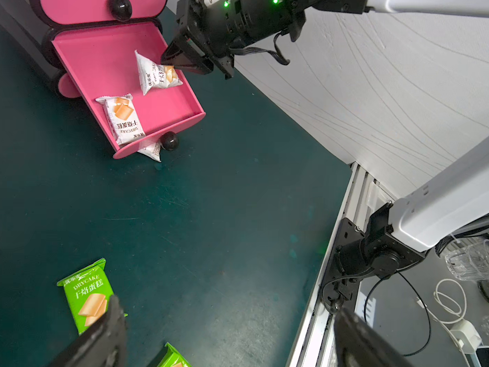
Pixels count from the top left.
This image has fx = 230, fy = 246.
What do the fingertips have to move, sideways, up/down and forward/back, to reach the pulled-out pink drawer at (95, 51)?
left: 202 mm, up: 102 mm and forward: 331 mm

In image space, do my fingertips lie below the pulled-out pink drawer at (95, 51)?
yes

